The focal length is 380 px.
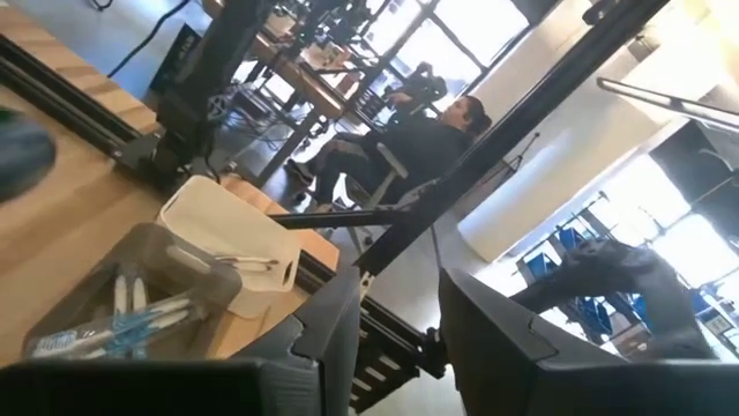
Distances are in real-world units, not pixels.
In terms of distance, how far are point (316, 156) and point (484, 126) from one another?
1.075m

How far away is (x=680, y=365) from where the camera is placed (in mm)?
35

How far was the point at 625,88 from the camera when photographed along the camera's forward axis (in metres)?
3.655

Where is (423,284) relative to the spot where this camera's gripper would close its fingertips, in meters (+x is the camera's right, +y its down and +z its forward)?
(0.418, 0.592, 3.015)

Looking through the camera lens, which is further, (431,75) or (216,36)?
(431,75)

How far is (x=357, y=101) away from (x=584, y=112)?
3.288m

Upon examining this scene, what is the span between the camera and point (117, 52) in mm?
2358

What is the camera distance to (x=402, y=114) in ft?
7.117

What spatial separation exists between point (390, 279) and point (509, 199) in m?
2.412

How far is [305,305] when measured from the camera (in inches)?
3.03

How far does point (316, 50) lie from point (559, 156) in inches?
133.03

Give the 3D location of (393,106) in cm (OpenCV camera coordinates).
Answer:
(12.9, -63.4, 226.7)

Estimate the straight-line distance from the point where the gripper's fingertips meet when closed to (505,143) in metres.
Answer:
0.475

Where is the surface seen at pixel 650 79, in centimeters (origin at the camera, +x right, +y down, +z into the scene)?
(264.1, -125.4, 350.1)

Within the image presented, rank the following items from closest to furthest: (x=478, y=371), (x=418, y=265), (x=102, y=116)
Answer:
(x=478, y=371), (x=102, y=116), (x=418, y=265)

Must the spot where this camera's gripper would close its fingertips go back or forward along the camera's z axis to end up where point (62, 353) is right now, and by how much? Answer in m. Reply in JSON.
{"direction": "forward", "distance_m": 0.197}

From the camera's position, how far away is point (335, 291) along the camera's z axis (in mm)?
85

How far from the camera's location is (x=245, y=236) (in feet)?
1.966

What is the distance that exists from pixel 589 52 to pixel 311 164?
7.400 feet

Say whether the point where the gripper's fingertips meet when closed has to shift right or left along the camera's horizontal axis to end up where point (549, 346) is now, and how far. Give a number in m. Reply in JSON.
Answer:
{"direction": "right", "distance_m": 0.019}

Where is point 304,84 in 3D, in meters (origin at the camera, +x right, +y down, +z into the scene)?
(-0.314, -0.587, 1.733)

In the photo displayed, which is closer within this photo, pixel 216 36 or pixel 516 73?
pixel 216 36

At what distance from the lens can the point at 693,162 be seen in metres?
4.392

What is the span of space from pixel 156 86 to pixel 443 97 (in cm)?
175.6

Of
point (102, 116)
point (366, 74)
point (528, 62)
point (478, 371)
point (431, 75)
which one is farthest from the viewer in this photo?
point (528, 62)

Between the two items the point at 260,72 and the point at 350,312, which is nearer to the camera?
the point at 350,312

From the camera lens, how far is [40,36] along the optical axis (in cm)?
65.3
